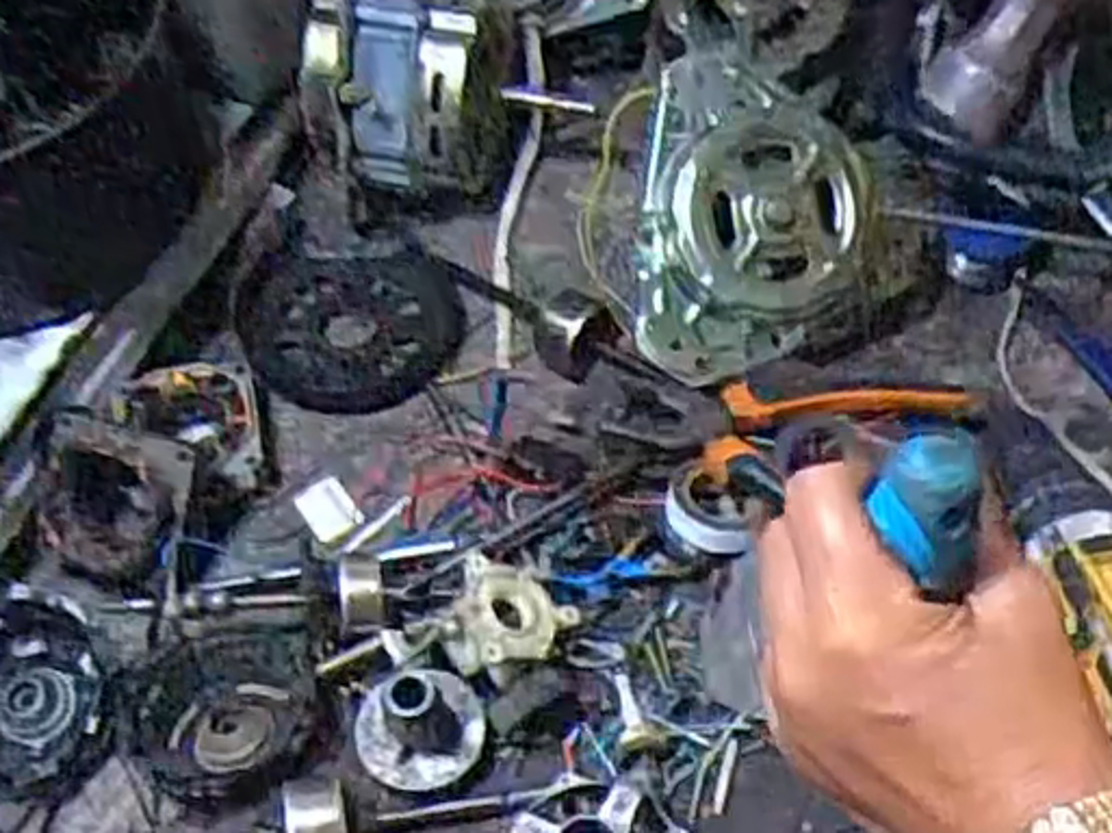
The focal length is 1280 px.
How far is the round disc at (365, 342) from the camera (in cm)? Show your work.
Opposite edges: (238, 331), (464, 331)
True span ≈ 13.2 cm
Span in the image = 464 − 238 = 226 px
Depth = focal length × true span / span in the image = 1280 × 13.2 / 226 = 74.8 cm
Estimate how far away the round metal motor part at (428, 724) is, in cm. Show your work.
Opposite edges: (352, 731), (488, 731)
True span ≈ 6.1 cm
Span in the image = 488 − 352 = 136 px
Depth = focal length × true span / span in the image = 1280 × 6.1 / 136 = 57.4 cm
